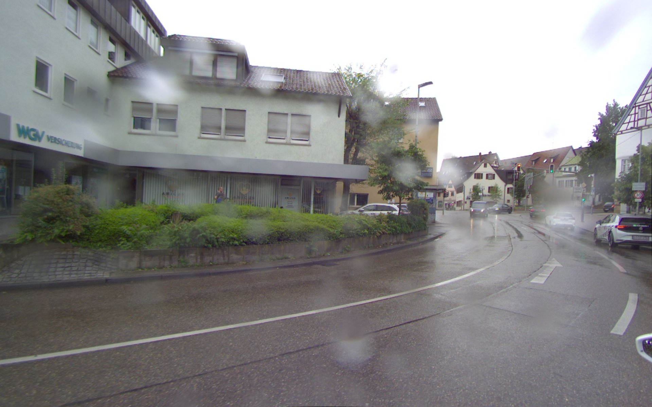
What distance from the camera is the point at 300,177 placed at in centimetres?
1717

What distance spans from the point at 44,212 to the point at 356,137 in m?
17.4

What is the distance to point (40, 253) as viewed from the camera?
6864mm

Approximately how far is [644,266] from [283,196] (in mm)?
16536

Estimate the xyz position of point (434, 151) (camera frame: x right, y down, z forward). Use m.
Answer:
(9.22, -4.55, 29.01)

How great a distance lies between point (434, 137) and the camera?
2905 centimetres

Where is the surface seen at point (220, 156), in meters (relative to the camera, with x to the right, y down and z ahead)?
(-5.06, -2.24, 15.75)

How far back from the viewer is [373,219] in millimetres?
12950

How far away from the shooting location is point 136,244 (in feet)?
24.8

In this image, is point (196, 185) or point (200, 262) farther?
point (196, 185)

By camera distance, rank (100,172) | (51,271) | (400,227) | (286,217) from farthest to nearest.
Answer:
(100,172) → (400,227) → (286,217) → (51,271)

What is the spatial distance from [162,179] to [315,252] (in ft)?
33.4

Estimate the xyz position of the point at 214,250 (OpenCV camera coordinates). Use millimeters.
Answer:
(-2879, 1088, 8419)

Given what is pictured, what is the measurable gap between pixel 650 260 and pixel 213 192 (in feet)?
63.1

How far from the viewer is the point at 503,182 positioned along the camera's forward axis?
75.6 m

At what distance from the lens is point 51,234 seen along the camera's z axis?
708 centimetres

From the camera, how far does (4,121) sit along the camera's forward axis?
9.18m

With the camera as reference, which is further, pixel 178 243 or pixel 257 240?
pixel 257 240

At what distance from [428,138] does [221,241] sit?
79.9ft

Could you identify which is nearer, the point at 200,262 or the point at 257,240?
the point at 200,262

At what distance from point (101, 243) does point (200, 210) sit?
298 cm

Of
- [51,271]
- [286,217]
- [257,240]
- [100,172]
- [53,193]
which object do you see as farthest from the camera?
[100,172]

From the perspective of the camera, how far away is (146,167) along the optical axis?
16.4 metres
